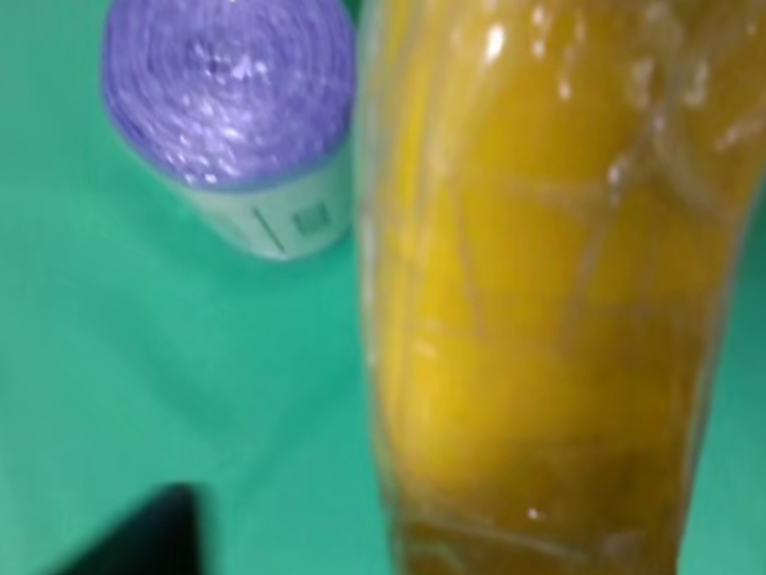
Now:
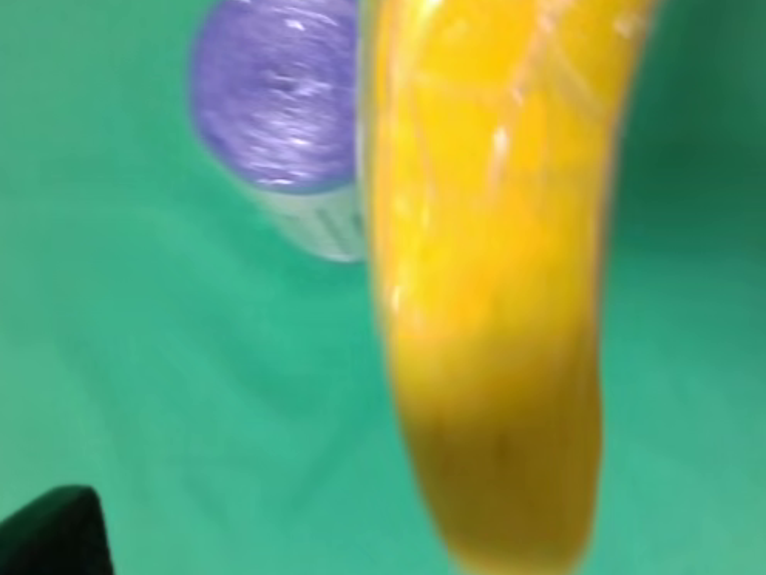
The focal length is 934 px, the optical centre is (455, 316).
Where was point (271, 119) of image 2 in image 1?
[198, 105]
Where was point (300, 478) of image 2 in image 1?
[223, 497]
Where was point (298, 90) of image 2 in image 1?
[231, 72]
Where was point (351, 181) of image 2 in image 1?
[291, 179]
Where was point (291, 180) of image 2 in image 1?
[220, 176]
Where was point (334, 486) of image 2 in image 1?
[261, 506]
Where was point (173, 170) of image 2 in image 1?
[85, 151]
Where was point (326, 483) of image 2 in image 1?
[253, 502]
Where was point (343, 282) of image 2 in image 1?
[278, 281]
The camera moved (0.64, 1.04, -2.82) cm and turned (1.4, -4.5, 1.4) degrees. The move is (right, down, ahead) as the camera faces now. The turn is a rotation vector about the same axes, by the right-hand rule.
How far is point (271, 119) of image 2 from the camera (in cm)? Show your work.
Same point in image 1: (198, 105)
Lens distortion: small
With the camera's turn undone = (198, 105) rotated by (-1.4, 4.5, -1.4) degrees = (272, 138)
Shift in y = 138 − 119 = 19 px
Pixels from centre = 138 − 316 = -178 px
Depth = (focal length × move down − pixels from centre × move ahead) ÷ shift = (934 × 1.04 − (-178) × (-2.82)) ÷ 19 = (971.36 − 501.96) ÷ 19 = 469.4 ÷ 19 = 24.7 cm
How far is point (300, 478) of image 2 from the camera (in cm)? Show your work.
Same point in image 1: (223, 497)
Lens distortion: small
With the camera's turn undone = (223, 497) rotated by (-1.4, 4.5, -1.4) degrees = (303, 522)
Shift in y = 522 − 478 = 44 px
Pixels from centre = 522 − 316 = 206 px
Depth = (focal length × move down − pixels from centre × move ahead) ÷ shift = (934 × 1.04 − 206 × (-2.82)) ÷ 44 = (971.36 − (-580.92)) ÷ 44 = 1552.28 ÷ 44 = 35.3 cm
